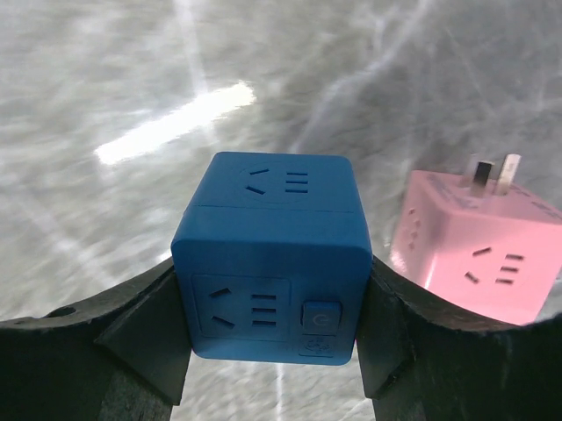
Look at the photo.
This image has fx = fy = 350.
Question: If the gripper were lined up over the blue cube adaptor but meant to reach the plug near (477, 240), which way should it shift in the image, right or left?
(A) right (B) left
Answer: A

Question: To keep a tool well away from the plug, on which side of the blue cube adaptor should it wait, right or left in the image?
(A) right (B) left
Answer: B

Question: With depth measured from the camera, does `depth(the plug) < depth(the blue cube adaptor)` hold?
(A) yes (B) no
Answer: B

